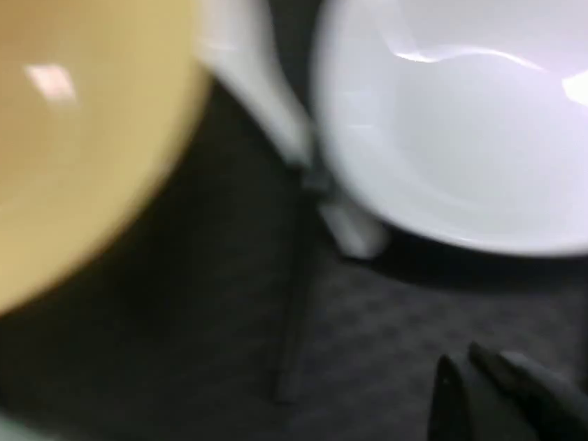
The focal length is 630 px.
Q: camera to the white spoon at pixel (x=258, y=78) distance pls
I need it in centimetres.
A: 27.3cm
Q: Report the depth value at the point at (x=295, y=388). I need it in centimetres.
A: 23.8cm
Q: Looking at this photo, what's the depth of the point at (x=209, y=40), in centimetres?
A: 28.0cm
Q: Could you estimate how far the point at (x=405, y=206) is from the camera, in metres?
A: 0.235m
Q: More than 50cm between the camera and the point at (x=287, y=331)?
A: no
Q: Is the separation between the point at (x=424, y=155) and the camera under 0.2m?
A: no
